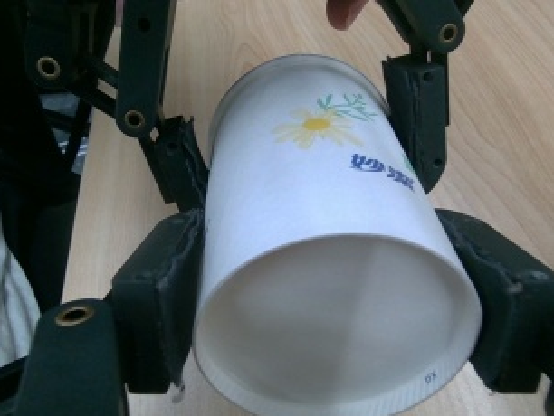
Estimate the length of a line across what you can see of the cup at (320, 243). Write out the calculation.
Physical size ≈ 4.6 cm
Edges: (200, 301), (425, 193)
Size in the image = √((425 − 200)² + (301 − 193)²) = 250 px
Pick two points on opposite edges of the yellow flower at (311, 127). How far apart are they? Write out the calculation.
Physical size ≈ 1.6 cm
Edges: (274, 130), (349, 125)
Size in the image = √((349 − 274)² + (130 − 125)²) = 75 px
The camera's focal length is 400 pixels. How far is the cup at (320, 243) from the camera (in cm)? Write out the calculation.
Distance from the camera = focal length × physical size / size in the image = 400 × 4.6 / 250 = 7.4 cm
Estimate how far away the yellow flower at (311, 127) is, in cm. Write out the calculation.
Distance from the camera = focal length × physical size / size in the image = 400 × 1.6 / 75 = 8.5 cm
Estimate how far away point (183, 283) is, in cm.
7.3
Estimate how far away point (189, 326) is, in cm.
7.7
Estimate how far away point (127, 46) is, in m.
0.094
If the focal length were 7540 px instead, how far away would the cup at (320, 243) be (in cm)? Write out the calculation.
Distance from the camera = focal length × physical size / size in the image = 7540 × 4.6 / 250 = 138.7 cm
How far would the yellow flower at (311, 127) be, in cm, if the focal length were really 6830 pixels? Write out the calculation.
Distance from the camera = focal length × physical size / size in the image = 6830 × 1.6 / 75 = 145.7 cm
